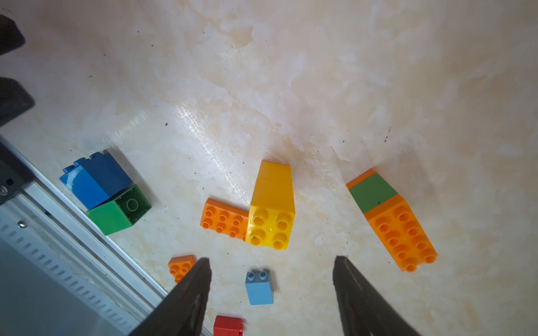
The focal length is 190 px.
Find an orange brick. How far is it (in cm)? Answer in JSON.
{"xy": [391, 218], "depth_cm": 15.0}
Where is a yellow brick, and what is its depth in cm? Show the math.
Pixel: (271, 214)
Opposite edges: (251, 201), (294, 210)
Apparent span = sqrt((294 - 251)^2 + (210 - 201)^2) = 44 px
Physical span ≈ 3.1 cm
Depth = focal length * physical span / apparent span = 190 * 3.1 / 44 = 13.4 cm
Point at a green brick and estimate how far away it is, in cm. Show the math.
Pixel: (116, 215)
Opposite edges: (113, 199), (128, 227)
Apparent span = sqrt((128 - 113)^2 + (227 - 199)^2) = 32 px
Physical span ≈ 3.2 cm
Depth = focal length * physical span / apparent span = 190 * 3.2 / 32 = 19.0 cm
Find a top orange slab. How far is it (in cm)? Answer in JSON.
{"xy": [370, 172], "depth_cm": 19.4}
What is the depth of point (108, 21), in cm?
16.0
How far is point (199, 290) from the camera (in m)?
0.086
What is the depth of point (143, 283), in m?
0.277
